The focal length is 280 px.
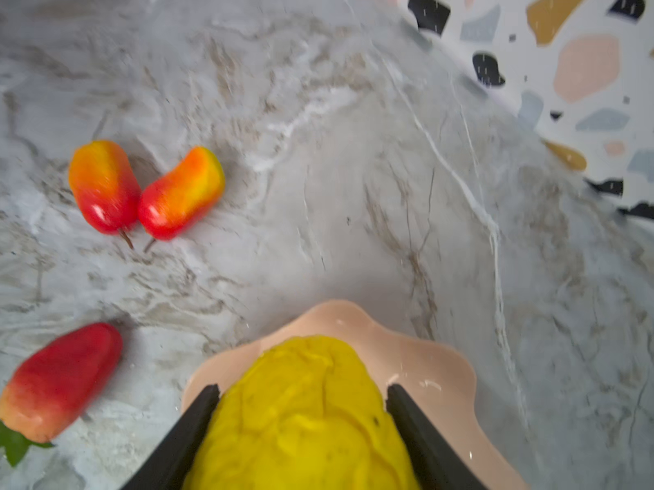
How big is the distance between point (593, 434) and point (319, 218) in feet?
1.071

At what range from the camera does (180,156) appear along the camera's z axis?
10.07 inches

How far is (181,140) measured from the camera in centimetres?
25.9

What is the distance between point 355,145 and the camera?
0.972 ft

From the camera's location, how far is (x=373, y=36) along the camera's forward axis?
32.9cm

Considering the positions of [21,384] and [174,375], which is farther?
[174,375]

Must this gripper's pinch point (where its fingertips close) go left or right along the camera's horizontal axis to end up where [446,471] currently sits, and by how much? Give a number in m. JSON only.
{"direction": "right", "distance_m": 0.034}

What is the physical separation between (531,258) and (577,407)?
0.453 ft

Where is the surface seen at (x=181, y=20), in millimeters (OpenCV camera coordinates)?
(-158, -228, 282)

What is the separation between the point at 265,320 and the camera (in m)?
0.244

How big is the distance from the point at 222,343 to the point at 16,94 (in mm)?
294

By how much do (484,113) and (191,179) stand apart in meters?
0.334

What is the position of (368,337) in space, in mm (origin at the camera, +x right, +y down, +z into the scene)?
(30, 65, 211)

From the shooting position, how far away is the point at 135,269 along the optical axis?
0.229 meters

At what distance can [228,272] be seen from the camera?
0.805ft

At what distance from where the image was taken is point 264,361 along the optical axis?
85 millimetres

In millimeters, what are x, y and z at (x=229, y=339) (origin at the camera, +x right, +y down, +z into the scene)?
(-86, 78, 235)

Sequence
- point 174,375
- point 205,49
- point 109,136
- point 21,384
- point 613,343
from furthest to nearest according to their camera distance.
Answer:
point 613,343, point 205,49, point 109,136, point 174,375, point 21,384

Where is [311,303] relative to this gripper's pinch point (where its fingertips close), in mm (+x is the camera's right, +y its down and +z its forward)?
(-6, 1, 162)

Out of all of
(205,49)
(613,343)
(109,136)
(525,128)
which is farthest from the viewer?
(525,128)

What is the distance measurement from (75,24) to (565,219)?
1.833ft

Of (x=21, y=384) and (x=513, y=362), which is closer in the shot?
(x=21, y=384)

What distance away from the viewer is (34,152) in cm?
22.8

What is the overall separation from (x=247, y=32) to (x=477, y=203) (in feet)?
1.012

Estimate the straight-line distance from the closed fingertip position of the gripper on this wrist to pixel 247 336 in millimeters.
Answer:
159

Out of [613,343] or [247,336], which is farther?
[613,343]

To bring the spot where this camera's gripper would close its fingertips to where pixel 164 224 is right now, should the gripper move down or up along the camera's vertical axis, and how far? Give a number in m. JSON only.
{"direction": "up", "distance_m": 0.065}
